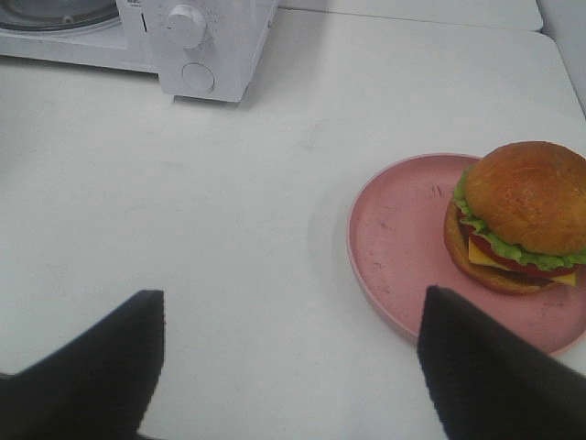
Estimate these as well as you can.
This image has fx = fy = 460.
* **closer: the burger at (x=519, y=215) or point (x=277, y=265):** burger at (x=519, y=215)
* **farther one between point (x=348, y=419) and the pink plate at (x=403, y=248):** pink plate at (x=403, y=248)
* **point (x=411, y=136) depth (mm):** 511
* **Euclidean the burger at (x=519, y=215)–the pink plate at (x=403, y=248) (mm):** 105
